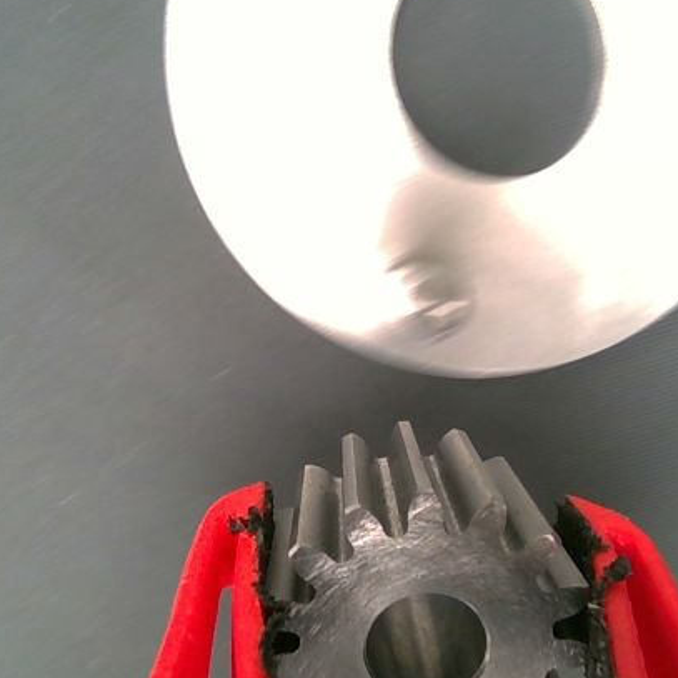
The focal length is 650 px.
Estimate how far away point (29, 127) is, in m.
0.140
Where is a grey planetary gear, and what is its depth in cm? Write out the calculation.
Location: (422, 577)
Opposite edges: (269, 585), (585, 585)
Apparent size = 585 - 269 = 316 px
Actual size ≈ 3.8 cm
Depth = focal length · actual size / apparent size = 650 · 3.8 / 316 = 7.8 cm
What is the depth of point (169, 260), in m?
0.146
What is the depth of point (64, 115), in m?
0.140
